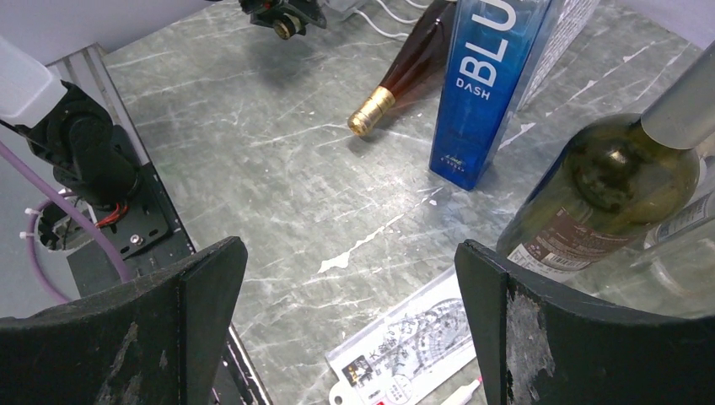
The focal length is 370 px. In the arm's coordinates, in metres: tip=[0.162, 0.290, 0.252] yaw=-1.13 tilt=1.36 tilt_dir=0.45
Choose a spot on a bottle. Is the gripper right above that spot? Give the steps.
Bottle: at (619, 180)
Going straight down, the gripper lands at: (374, 334)
Error right in the picture ≈ 0.150 m
Error up in the picture ≈ 0.054 m
Picture right, in the arm's axes = (cos(yaw), sin(yaw)) = (cos(-1.13), sin(-1.13)) = (0.427, -0.904)
Picture up, in the arm's axes = (-sin(yaw), cos(yaw)) = (0.904, 0.427)
Move = error right · picture right + error up · picture up = 0.150 · (0.427, -0.904) + 0.054 · (0.904, 0.427) = (0.113, -0.113) m
Goal = tip + move = (0.162, 0.290) + (0.113, -0.113) = (0.275, 0.177) m
Distance to move = √(0.113² + (-0.113)²) = 0.160 m
Lined up (within 0.02 m)? 0.160 ≥ 0.02, so no
